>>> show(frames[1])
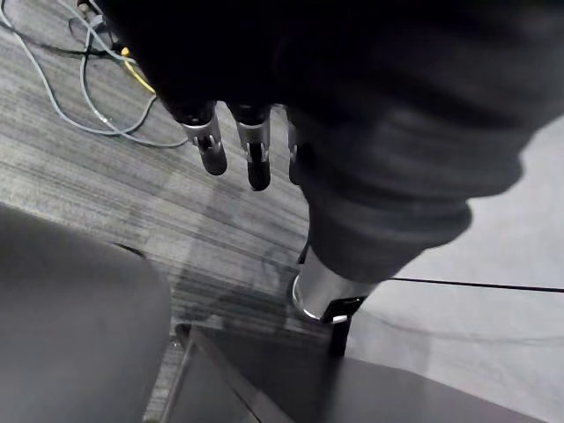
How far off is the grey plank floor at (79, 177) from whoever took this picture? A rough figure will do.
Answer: roughly 509 mm
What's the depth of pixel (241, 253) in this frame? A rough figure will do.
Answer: roughly 660 mm
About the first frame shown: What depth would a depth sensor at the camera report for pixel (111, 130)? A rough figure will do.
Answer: roughly 544 mm
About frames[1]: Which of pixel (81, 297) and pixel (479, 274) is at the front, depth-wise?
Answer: pixel (81, 297)
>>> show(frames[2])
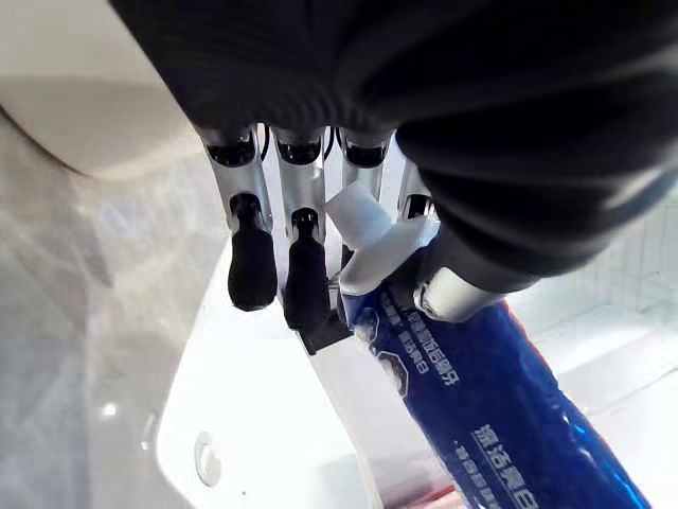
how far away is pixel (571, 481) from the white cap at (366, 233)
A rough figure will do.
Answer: roughly 88 mm
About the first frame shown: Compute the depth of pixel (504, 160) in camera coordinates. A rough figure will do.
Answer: roughly 61 mm
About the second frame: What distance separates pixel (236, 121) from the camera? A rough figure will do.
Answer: roughly 82 mm
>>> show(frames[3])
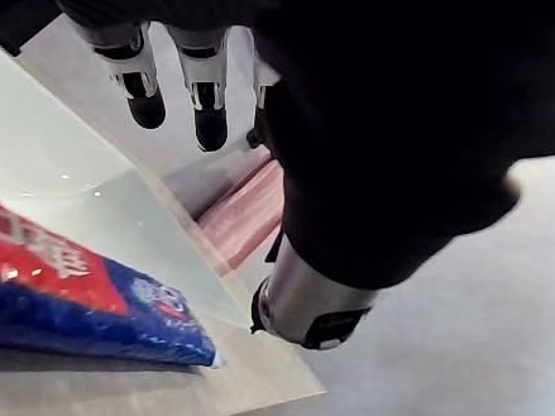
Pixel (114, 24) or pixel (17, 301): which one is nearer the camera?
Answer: pixel (17, 301)
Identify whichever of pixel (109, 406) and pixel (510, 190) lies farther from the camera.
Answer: pixel (109, 406)
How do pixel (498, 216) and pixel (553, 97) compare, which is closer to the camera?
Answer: pixel (553, 97)
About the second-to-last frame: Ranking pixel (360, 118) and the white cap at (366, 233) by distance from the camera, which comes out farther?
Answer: the white cap at (366, 233)
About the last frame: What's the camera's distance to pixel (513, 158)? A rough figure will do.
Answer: roughly 65 mm
